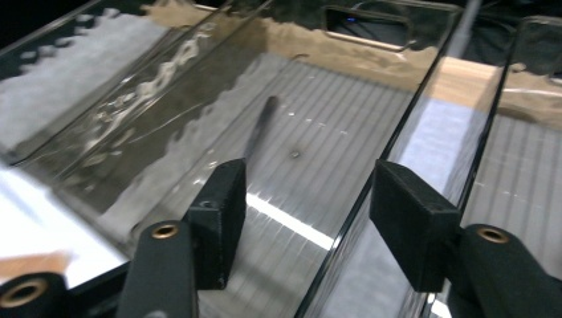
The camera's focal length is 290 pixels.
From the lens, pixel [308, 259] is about 7.6 in away.
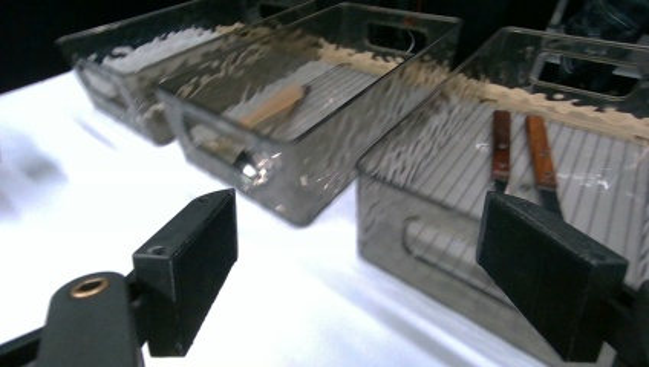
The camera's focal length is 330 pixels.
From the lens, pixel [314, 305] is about 7.8 in away.
